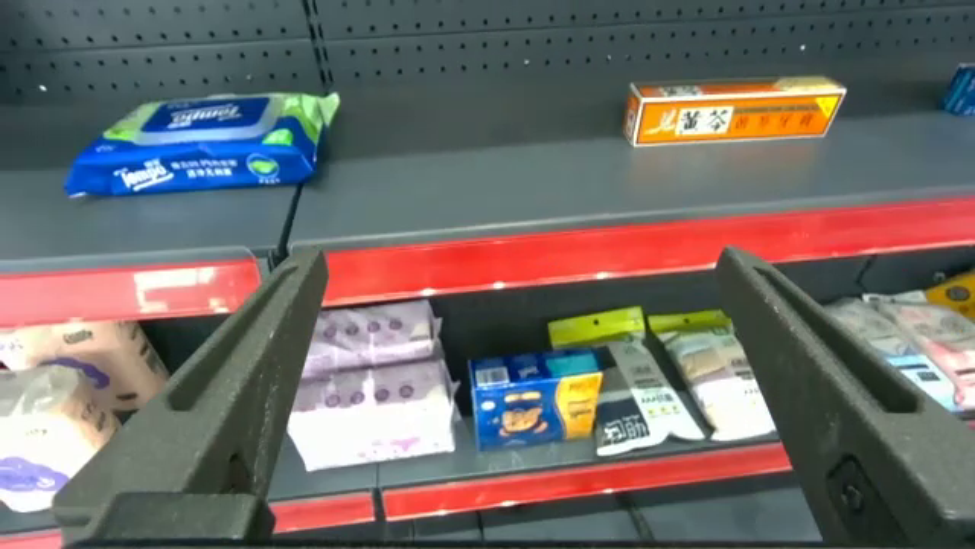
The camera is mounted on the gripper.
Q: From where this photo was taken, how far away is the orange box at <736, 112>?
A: In camera coordinates, the orange box at <736, 112> has a depth of 452 mm.
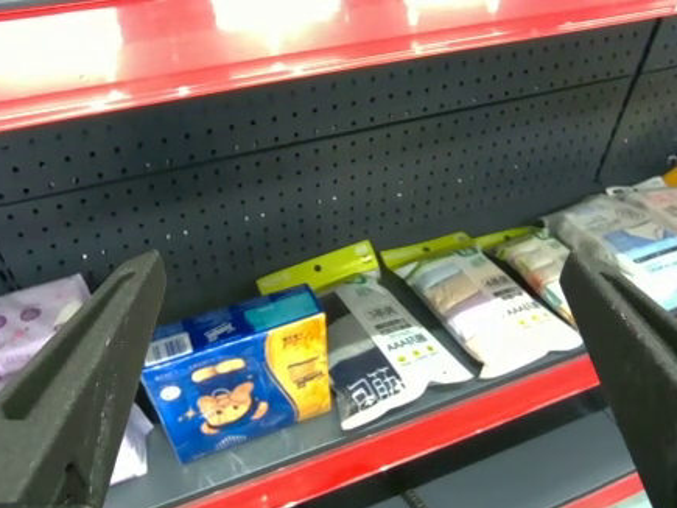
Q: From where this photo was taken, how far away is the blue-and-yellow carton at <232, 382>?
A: In camera coordinates, the blue-and-yellow carton at <232, 382> has a depth of 447 mm.
